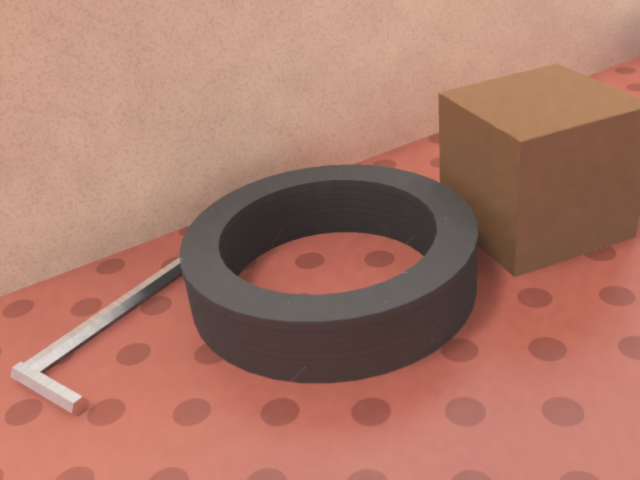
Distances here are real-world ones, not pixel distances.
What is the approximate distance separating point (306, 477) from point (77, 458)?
0.07 metres

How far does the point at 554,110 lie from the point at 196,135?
0.14 m

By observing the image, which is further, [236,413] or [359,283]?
[359,283]

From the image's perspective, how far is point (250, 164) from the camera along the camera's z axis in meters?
0.33

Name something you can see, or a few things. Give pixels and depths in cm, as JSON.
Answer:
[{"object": "block", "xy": [543, 164], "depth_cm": 24.6}]

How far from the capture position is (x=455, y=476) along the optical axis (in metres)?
0.19

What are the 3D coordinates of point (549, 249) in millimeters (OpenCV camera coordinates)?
(82, 3, 265)

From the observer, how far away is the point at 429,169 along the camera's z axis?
1.130 ft

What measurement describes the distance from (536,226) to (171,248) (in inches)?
5.70

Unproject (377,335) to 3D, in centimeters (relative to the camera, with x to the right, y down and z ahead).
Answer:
(1.7, 2.8, 22.1)

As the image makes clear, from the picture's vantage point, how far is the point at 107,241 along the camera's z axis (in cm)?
30.3

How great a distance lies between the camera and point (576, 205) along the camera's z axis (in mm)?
260

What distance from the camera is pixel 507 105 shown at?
10.38 inches

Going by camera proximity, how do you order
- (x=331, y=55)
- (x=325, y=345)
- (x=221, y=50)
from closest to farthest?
(x=325, y=345)
(x=221, y=50)
(x=331, y=55)

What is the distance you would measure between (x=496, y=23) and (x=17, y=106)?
0.755 feet

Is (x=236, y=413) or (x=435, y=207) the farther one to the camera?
(x=435, y=207)

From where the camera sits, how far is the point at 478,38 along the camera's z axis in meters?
0.37

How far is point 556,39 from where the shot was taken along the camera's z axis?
1.307ft
